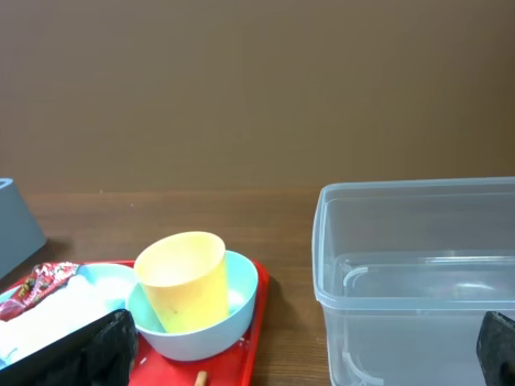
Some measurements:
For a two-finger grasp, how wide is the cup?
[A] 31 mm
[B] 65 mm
[B]
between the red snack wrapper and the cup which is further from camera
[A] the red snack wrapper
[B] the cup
[A]
